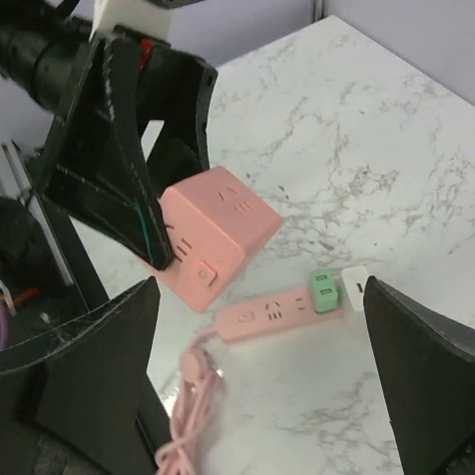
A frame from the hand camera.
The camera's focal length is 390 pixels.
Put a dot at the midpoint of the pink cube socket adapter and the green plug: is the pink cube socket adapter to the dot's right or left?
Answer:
left
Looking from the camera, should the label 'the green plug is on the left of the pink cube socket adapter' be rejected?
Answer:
yes
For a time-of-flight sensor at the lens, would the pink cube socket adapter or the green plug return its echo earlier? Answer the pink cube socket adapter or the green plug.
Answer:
the pink cube socket adapter
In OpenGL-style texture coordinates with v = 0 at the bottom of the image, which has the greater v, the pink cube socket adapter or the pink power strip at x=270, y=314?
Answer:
the pink cube socket adapter
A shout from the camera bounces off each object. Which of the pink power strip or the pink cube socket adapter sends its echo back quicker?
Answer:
the pink cube socket adapter
